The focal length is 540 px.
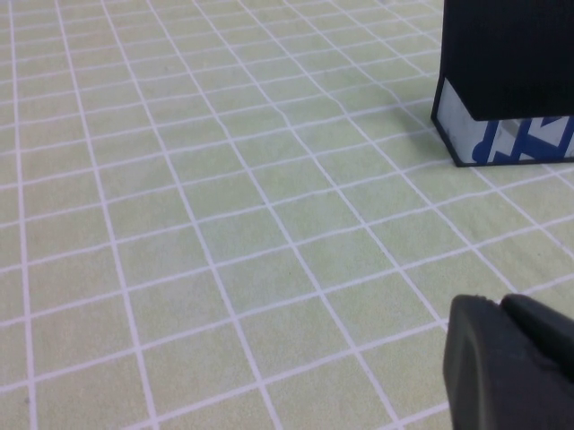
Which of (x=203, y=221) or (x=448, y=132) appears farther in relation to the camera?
(x=448, y=132)

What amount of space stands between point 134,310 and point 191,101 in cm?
21.8

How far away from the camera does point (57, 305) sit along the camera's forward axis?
0.281 m

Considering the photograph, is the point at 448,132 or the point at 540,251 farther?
the point at 448,132

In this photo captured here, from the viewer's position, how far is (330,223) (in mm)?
329

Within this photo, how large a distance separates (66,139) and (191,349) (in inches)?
8.51

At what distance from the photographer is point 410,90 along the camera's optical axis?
0.456 metres

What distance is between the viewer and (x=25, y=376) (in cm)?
24.9

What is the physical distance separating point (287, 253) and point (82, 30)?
1.244 ft

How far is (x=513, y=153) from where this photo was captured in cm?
37.0

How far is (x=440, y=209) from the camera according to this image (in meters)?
0.339

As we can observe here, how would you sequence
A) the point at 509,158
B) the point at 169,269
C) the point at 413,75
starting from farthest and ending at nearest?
the point at 413,75 > the point at 509,158 > the point at 169,269

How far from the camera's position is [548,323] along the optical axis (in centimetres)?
9.6

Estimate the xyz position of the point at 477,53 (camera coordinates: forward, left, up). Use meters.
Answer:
(0.380, -0.134, 0.121)

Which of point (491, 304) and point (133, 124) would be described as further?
point (133, 124)

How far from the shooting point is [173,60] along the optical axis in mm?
499

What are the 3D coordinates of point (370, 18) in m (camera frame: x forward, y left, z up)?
(0.574, -0.091, 0.219)

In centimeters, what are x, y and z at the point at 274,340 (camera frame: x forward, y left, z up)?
(26.4, 0.4, -5.5)

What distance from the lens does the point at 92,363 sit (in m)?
0.254

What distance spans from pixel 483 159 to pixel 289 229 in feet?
0.487

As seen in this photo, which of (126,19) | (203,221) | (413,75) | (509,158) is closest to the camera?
(203,221)

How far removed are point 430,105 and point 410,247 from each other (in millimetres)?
171

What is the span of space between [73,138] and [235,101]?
0.127 m
